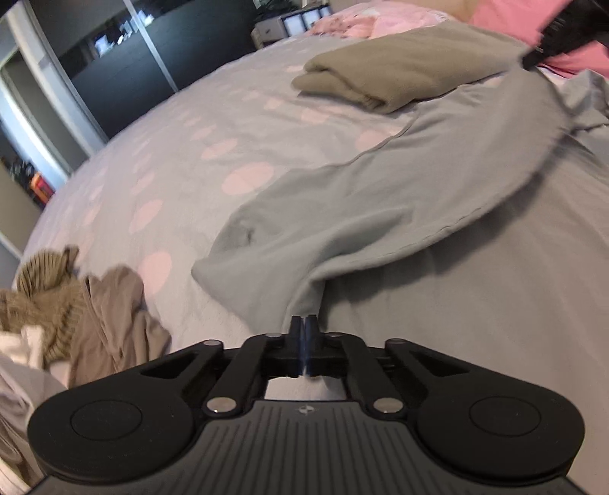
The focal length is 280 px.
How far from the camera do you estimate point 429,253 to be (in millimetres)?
197

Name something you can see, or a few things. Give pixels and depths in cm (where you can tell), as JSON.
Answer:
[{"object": "light grey garment", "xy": [365, 205]}, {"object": "polka-dot bed", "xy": [182, 152], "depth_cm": 50.7}]

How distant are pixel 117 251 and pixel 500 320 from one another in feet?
1.511

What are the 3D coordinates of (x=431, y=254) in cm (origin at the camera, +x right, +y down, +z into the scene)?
(9.3, 0.2, 19.6)

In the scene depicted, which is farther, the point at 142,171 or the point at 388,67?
the point at 142,171

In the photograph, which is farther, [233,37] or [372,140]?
[233,37]

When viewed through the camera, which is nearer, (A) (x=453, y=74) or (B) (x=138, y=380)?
(B) (x=138, y=380)

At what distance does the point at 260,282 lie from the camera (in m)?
0.195

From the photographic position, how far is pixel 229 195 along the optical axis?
0.341 m

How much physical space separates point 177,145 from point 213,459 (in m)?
0.639

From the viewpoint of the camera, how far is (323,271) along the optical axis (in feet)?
0.576

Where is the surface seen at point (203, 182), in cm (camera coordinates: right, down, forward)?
(-15.3, -10.1, 38.9)

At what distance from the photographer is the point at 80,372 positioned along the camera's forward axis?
210mm

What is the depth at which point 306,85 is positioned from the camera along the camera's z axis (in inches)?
18.24

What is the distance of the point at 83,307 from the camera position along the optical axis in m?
0.270

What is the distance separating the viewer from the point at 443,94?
1.176 feet

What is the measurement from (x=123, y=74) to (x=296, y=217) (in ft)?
7.450

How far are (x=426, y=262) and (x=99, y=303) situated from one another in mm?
328
